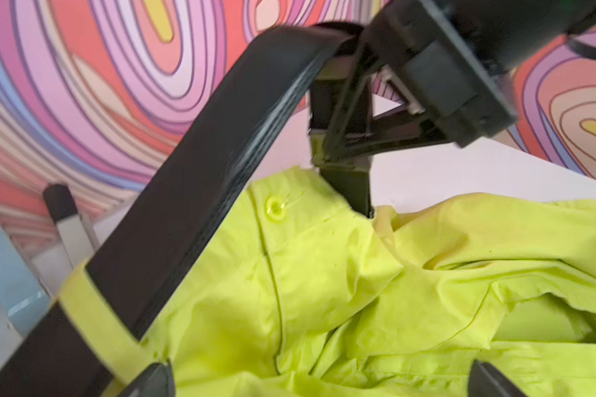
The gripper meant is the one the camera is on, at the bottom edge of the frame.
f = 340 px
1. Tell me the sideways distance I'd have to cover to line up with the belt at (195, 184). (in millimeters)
49 mm left
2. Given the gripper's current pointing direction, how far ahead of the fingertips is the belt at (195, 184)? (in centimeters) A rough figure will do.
roughly 6 cm
